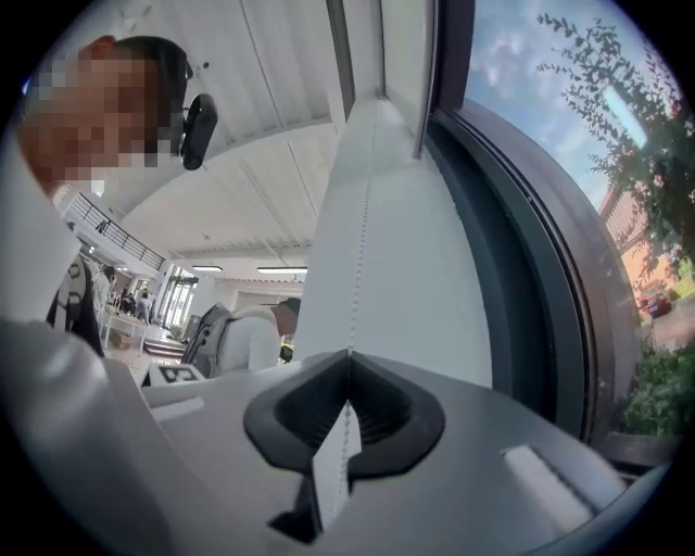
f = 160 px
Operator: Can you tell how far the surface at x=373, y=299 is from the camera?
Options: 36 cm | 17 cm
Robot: 17 cm
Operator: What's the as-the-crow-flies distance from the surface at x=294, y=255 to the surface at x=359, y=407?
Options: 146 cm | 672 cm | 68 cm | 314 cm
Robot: 314 cm
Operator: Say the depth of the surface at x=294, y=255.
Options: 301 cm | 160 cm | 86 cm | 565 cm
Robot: 301 cm
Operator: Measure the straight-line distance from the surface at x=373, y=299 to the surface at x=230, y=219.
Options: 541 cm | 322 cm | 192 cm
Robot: 322 cm
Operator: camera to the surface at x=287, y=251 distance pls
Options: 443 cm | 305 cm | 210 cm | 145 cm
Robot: 305 cm
